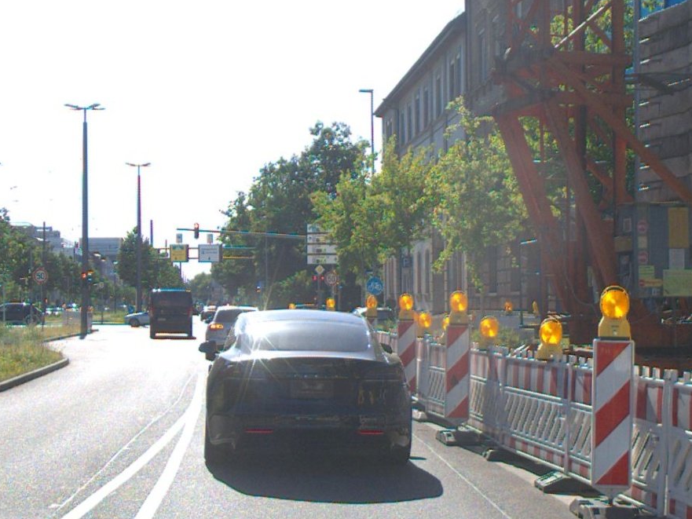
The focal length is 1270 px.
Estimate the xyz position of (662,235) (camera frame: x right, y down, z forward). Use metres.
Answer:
(3.63, -0.26, 14.68)

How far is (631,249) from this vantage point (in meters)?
14.6

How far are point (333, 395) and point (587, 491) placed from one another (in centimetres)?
232

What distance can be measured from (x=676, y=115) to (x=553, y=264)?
269cm

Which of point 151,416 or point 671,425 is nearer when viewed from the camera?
point 671,425

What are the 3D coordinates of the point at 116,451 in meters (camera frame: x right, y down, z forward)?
(-2.34, 1.87, 12.84)

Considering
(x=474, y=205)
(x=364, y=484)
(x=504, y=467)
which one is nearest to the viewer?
(x=364, y=484)

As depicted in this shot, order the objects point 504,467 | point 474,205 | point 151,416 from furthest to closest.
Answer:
point 474,205 → point 151,416 → point 504,467

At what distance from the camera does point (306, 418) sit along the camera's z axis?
425 inches

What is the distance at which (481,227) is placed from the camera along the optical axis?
1218 inches

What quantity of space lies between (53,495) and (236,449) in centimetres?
185

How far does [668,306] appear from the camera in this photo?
54.5 ft

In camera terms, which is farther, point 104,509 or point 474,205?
point 474,205

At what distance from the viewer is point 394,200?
41790 millimetres

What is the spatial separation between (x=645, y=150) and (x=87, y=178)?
58.3 m

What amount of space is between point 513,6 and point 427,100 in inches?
1778

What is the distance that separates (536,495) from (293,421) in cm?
218

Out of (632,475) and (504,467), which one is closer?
(632,475)

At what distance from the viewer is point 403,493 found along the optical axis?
34.1 ft

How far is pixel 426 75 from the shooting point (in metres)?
60.8

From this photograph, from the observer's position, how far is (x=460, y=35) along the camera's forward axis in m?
52.2

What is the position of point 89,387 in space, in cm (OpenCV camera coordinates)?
(-459, 220, 2259)

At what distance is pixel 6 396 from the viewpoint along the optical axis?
65.5 ft
